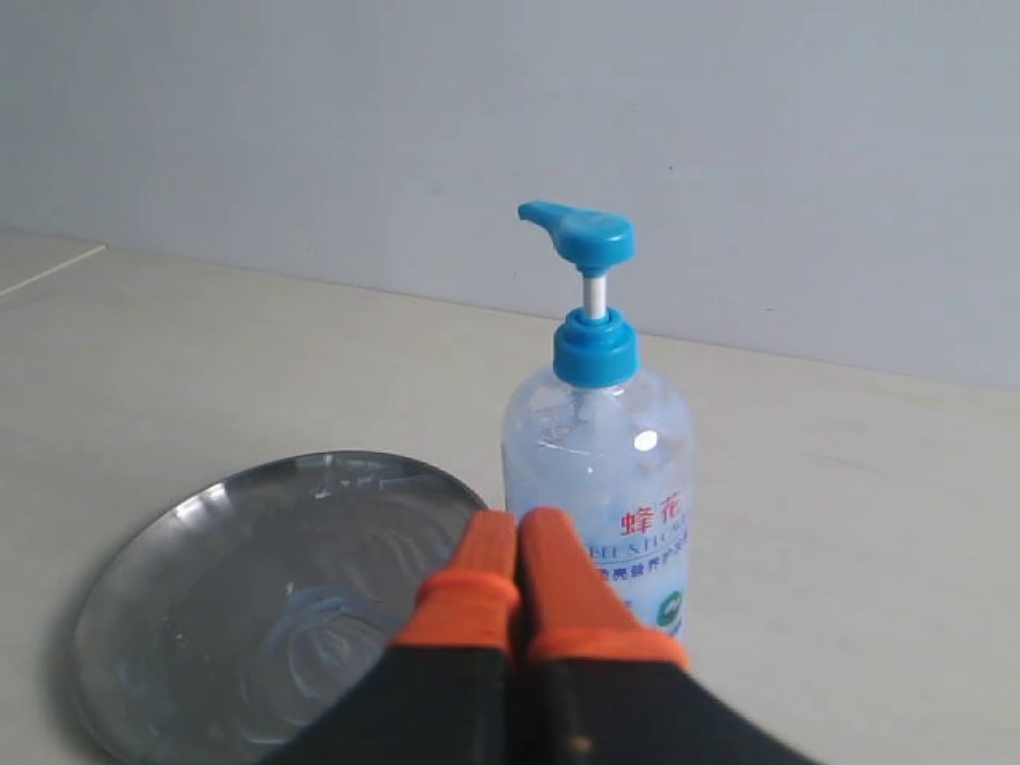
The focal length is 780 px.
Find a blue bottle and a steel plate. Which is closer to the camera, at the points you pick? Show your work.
Blue bottle: pixel (596, 429), depth ≈ 33.5 cm
Steel plate: pixel (260, 596), depth ≈ 50.7 cm
Compare the depths: 33.5 < 50.7
Closer to the camera: blue bottle
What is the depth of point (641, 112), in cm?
65.7
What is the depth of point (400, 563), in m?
0.522
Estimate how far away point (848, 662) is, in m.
0.434
